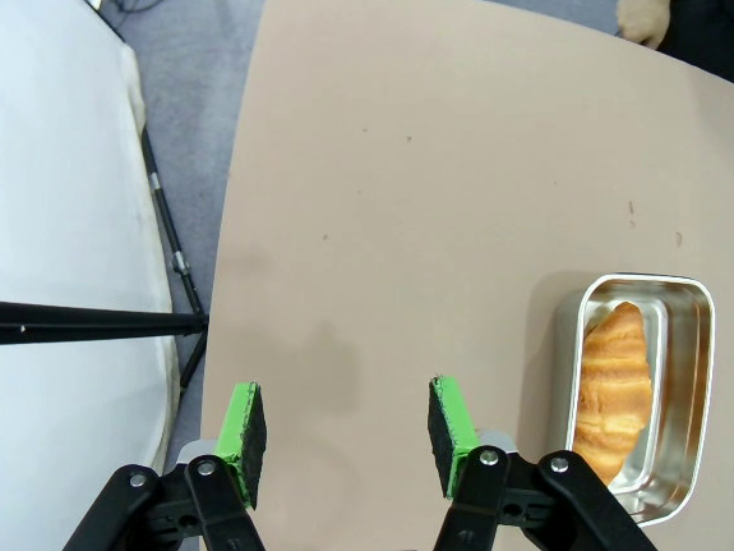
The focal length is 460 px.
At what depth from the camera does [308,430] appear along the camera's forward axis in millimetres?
316

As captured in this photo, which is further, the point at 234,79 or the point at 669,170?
the point at 234,79

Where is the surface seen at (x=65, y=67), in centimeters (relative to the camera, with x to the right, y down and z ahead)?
(-70.3, -49.1, 84.7)

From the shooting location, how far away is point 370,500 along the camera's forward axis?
1.023 feet

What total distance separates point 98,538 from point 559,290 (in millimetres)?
328

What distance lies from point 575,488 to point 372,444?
241mm

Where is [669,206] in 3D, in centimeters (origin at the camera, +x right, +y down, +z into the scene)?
(26.0, -6.0, 33.8)

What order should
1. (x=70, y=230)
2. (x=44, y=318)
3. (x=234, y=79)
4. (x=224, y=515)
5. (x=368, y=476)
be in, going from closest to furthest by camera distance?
1. (x=224, y=515)
2. (x=368, y=476)
3. (x=44, y=318)
4. (x=70, y=230)
5. (x=234, y=79)

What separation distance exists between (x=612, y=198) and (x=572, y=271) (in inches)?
2.85

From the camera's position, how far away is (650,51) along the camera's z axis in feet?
1.146

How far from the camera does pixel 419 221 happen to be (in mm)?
330

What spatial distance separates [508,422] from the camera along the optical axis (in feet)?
1.049

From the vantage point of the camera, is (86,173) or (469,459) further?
(86,173)

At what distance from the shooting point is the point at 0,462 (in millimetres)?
470

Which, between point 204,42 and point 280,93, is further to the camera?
point 204,42

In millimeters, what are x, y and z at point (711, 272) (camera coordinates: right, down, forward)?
(308, -3, 335)

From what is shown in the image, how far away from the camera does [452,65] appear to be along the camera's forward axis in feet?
1.116

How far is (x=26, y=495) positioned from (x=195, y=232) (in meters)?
0.819

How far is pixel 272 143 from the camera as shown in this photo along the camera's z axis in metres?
0.332

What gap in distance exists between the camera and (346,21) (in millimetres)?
341

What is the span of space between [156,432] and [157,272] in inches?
16.12

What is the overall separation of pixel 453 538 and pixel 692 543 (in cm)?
43.2

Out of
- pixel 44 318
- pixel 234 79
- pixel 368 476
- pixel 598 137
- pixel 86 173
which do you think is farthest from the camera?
pixel 234 79
